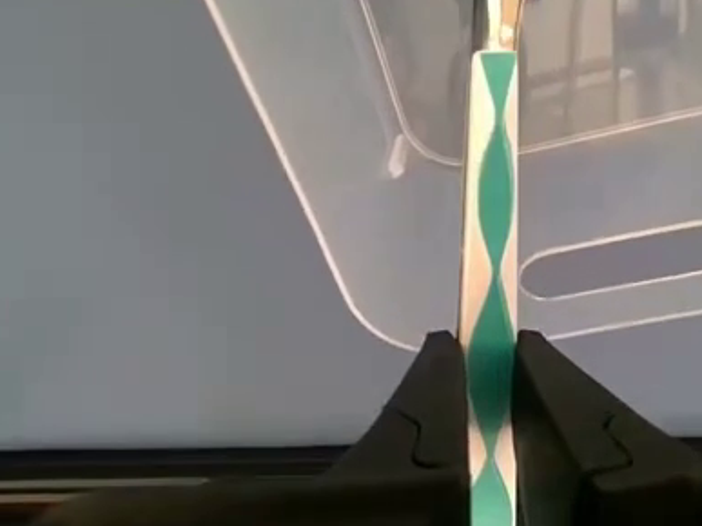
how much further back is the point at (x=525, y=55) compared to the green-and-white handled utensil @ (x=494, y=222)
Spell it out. Nine centimetres
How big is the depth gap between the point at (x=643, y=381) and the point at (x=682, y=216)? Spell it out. Seven centimetres
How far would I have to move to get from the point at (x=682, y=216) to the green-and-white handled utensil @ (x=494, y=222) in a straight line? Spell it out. Thirteen centimetres
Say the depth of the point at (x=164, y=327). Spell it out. Twenty-eight centimetres
